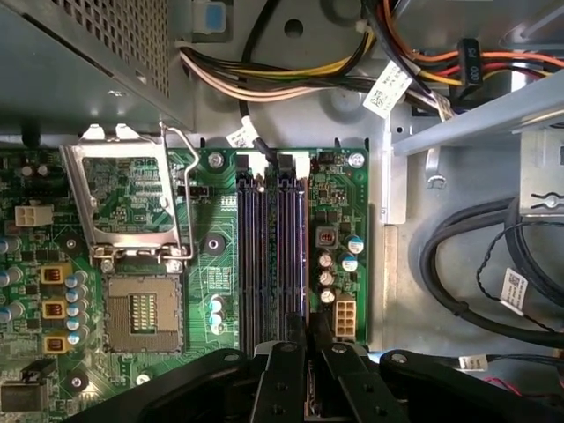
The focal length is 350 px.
1. Kindly provide the distance between the small white connector at <345, 315> and the empty processor socket at <141, 313>. Give it in centimeters. Just the number.
10.6
2. How far away from the viewer does the small white connector at <345, 315> sit in centimeters? Just the number.
17.2
3. Tell me the width of the empty processor socket at <141, 313> in the real world. Give it in centimeters. Just the number.
3.9
4. what depth is the ram at <302, 254> at
Give it in centimeters. Just the number.
16.8
5. How far off is the empty processor socket at <141, 313> from whoever took this picture in centimeters? Just the number.
18.2
